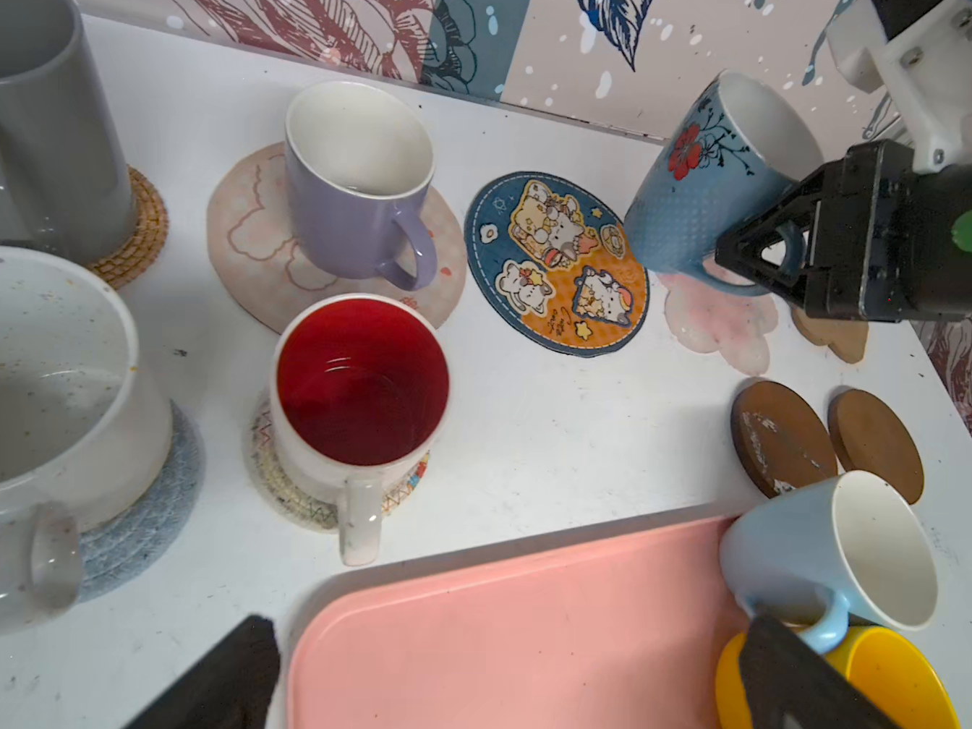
With pixel x growing to the right, is the gripper's x-coordinate smaller or larger than the yellow cup's in the camera image?

Smaller

If the yellow cup were pushed sideways toward the image's nearest edge, would it go left or right?

Right

